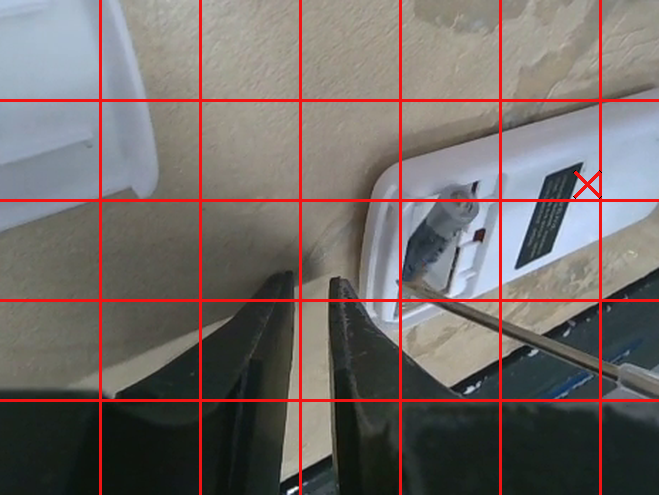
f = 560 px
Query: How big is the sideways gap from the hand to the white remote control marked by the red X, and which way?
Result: 86mm right
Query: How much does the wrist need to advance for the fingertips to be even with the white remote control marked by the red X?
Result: 36mm
